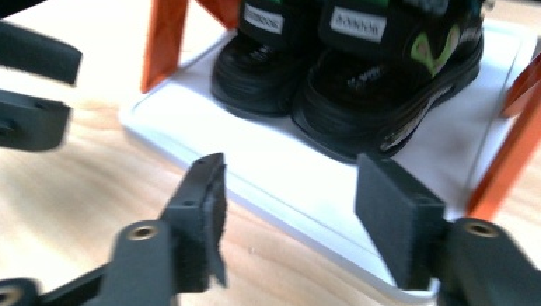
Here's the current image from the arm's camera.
the black shoes at x=362, y=77 camera range (cm) = 18.2
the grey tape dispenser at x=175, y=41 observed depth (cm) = No grey tape dispenser in view.
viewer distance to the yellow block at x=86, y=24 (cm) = No yellow block in view.
